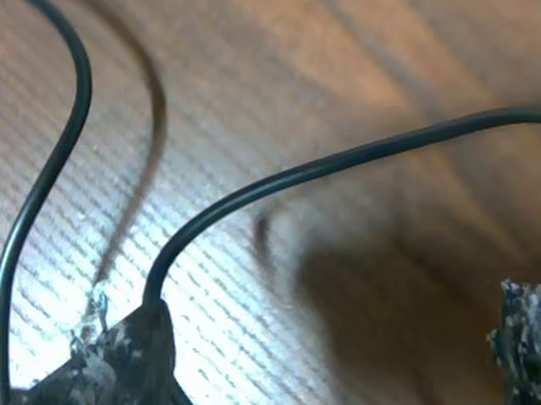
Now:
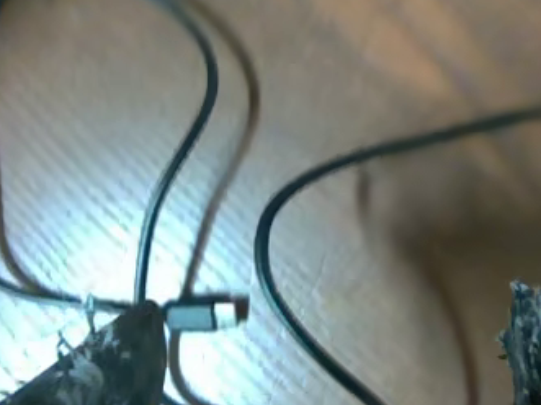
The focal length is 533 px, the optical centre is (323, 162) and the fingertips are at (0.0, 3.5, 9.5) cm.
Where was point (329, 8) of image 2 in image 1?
[250, 6]
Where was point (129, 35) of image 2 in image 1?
[4, 46]
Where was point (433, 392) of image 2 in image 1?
out of view
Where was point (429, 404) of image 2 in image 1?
out of view
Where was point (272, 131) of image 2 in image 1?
[179, 160]
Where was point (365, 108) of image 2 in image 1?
[295, 126]
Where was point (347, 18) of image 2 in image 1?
[273, 17]
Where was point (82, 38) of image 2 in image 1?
out of view
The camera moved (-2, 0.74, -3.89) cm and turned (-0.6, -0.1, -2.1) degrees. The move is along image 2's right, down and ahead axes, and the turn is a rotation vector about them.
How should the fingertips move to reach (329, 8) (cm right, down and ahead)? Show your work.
Match in image 1: (250, 6)
Lens distortion: small
Without the rotation = (250, 6) rotated by (0.6, 0.1, 2.1) degrees = (257, -3)
Disparity in x = 257 − 329 = -72 px
Pixels from centre = 257 − 323 = -66 px
Depth = (focal length × move right − pixels from centre × move ahead) / disparity = (533 × (-2) − (-66) × (-3.89)) / (-72) = (-1066 − 256.74) / (-72) = -1322.74 / (-72) = 18.4 cm
Right of the camera = (x − centre x) × depth / focal length = (329 − 323) × 18.4 / 533 = 0.2 cm
Down from the camera = (y − centre y) × depth / focal length = (8 − 162) × 18.4 / 533 = -5.3 cm
Offset = (right, down, depth) − fingertips = (0.2, -5.3, 18.4) − (0.0, 3.5, 9.5) = (0.2, -8.8, 8.9) cm
Between the fingers? no
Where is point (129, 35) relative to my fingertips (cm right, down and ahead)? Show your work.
Match in image 1: (4, 46)
Lens distortion: small
Without the rotation = (4, 46) rotated by (0.6, 0.1, 2.1) degrees = (9, 29)
Disparity in x = 9 − 129 = -120 px
Pixels from centre = 9 − 323 = -314 px
Depth = (focal length × move right − pixels from centre × move ahead) / disparity = (533 × (-2) − (-314) × (-3.89)) / (-120) = (-1066 − 1221.46) / (-120) = -2287.46 / (-120) = 19.1 cm
Right of the camera = (x − centre x) × depth / focal length = (129 − 323) × 19.1 / 533 = -7.0 cm
Down from the camera = (y − centre y) × depth / focal length = (35 − 162) × 19.1 / 533 = -4.6 cm
Offset = (right, down, depth) − fingertips = (-7.0, -4.6, 19.1) − (0.0, 3.5, 9.5) = (-7.0, -8.1, 9.6) cm
Between the fingers? no
